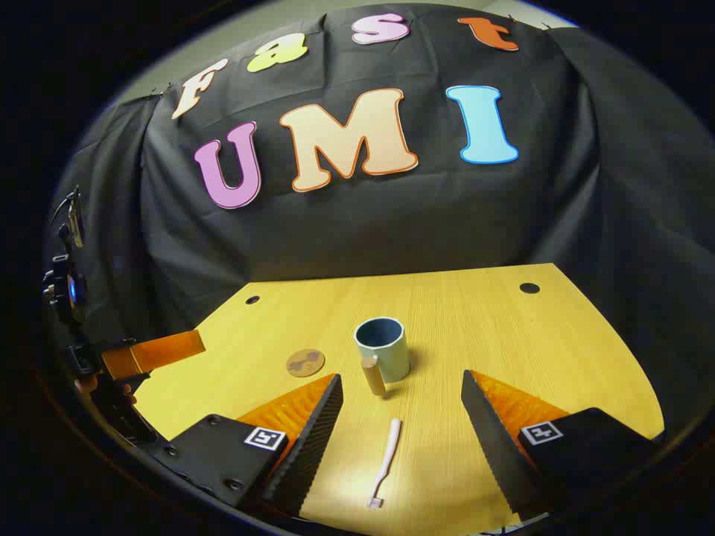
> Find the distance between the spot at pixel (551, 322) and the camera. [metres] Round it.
I'd say 0.34 m.
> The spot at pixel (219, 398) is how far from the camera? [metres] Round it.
0.35 m, roughly.
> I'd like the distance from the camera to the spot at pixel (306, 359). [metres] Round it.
Estimated at 0.43 m.
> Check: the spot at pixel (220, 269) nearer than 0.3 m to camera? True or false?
false
